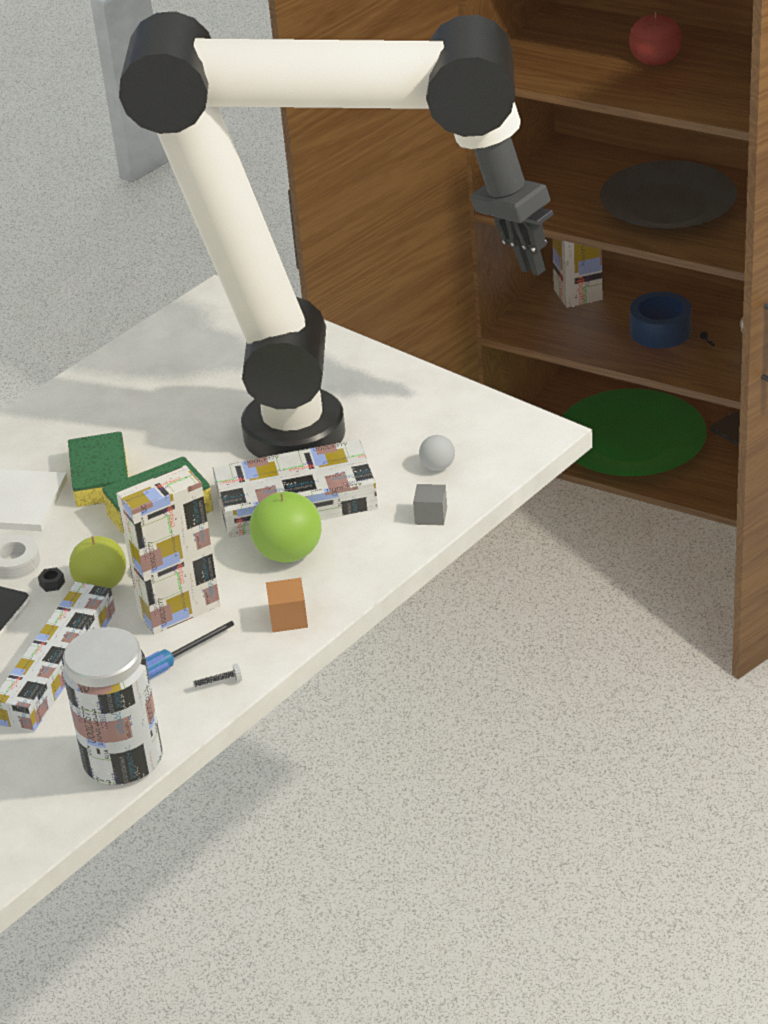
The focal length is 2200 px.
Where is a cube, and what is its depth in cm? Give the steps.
Position in the image: (286, 605)
Opposite edges: (283, 580), (290, 629)
Apparent span = √((290 − 283)² + (629 − 580)²) = 49 px
Actual span ≈ 5.4 cm
Depth = focal length × actual span / apparent span = 2200 × 5.4 / 49 = 242.4 cm
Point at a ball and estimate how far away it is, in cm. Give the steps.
Position in the image: (437, 452)
Opposite edges: (419, 453), (454, 453)
Apparent span = 454 − 419 = 35 px
Actual span ≈ 4.1 cm
Depth = focal length × actual span / apparent span = 2200 × 4.1 / 35 = 257.7 cm
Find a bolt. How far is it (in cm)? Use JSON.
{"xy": [220, 676], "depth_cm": 233.4}
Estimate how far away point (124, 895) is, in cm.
317.7
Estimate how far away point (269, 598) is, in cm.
238.8
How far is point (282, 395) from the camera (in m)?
2.59
